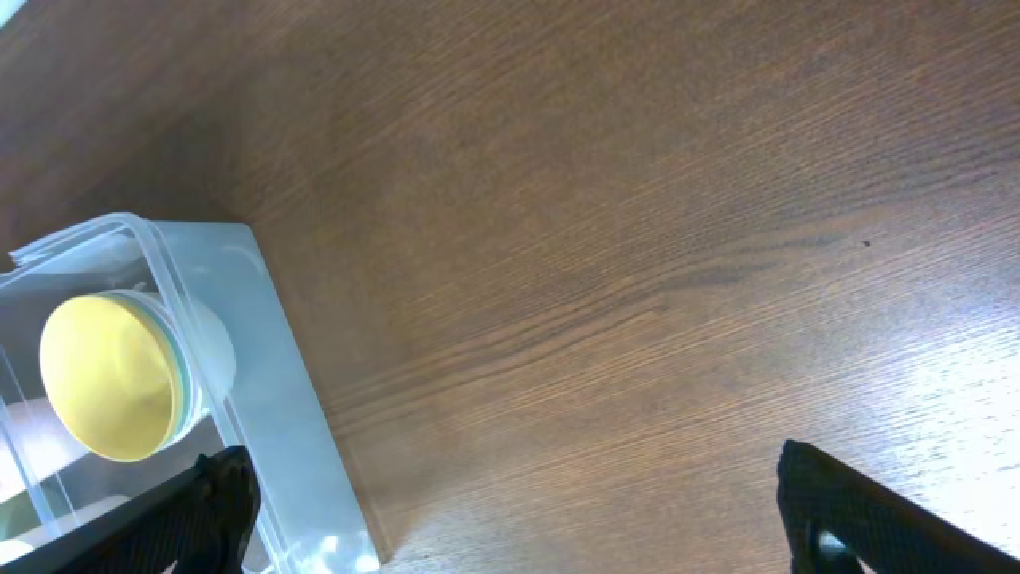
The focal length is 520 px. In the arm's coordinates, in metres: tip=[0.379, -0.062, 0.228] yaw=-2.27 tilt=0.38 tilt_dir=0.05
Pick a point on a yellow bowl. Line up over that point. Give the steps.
Yellow bowl: pixel (107, 361)
Where the gripper would land: (608, 286)
Error right in the picture ≈ -0.334 m
Error up in the picture ≈ -0.059 m
Picture right, in the arm's axes = (cos(yaw), sin(yaw)) = (cos(-2.27), sin(-2.27)) = (-0.644, -0.765)
Picture up, in the arm's axes = (-sin(yaw), cos(yaw)) = (0.765, -0.644)
Move = error right × picture right + error up × picture up = -0.334 × (-0.644, -0.765) + (-0.059) × (0.765, -0.644) = (0.170, 0.294) m
New position = tip + move = (0.379, -0.062) + (0.170, 0.294) = (0.549, 0.232) m
Distance to move = √(0.170² + 0.294²) = 0.340 m
Lined up already (within 0.02 m)? 0.340 ≥ 0.02, so no
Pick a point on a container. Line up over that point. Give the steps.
Container: pixel (185, 268)
Where the gripper would land: (608, 286)
Error right in the picture ≈ -0.243 m
Error up in the picture ≈ 0.011 m
Picture right, in the arm's axes = (cos(yaw), sin(yaw)) = (cos(-2.27), sin(-2.27)) = (-0.644, -0.765)
Picture up, in the arm's axes = (-sin(yaw), cos(yaw)) = (0.765, -0.644)
Move = error right × picture right + error up × picture up = -0.243 × (-0.644, -0.765) + 0.011 × (0.765, -0.644) = (0.165, 0.179) m
New position = tip + move = (0.379, -0.062) + (0.165, 0.179) = (0.544, 0.117) m
Distance to move = √(0.165² + 0.179²) = 0.243 m
Lined up already (within 0.02 m)? 0.243 ≥ 0.02, so no
